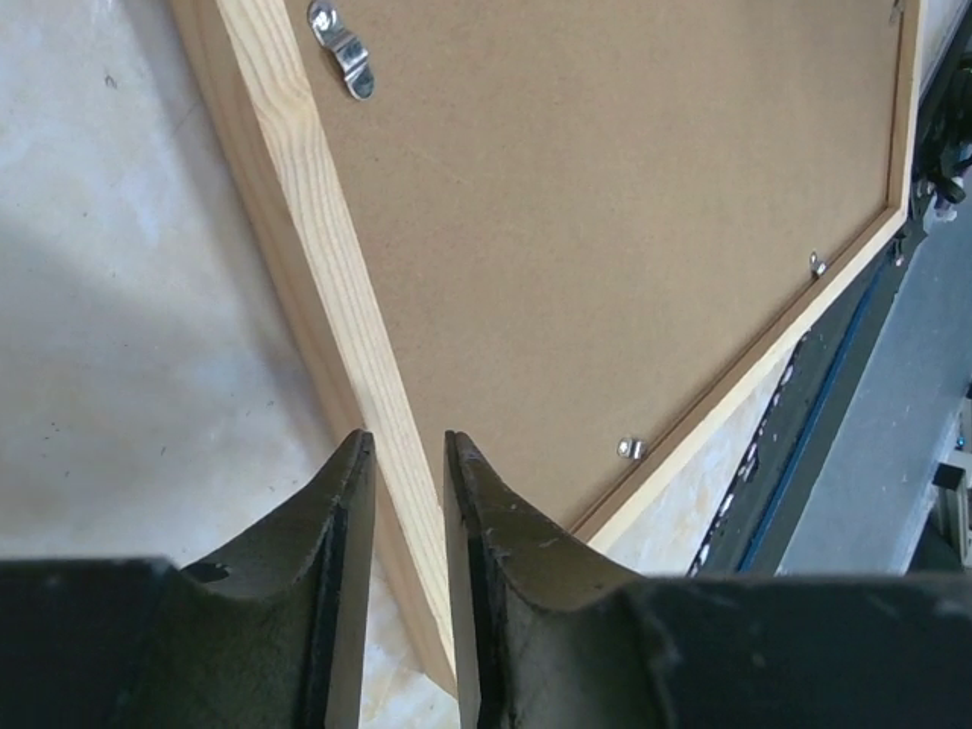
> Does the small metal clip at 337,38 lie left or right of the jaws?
left
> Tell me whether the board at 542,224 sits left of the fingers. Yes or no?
no
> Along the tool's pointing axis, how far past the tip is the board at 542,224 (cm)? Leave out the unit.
9.0
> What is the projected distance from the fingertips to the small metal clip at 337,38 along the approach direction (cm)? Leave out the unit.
7.4
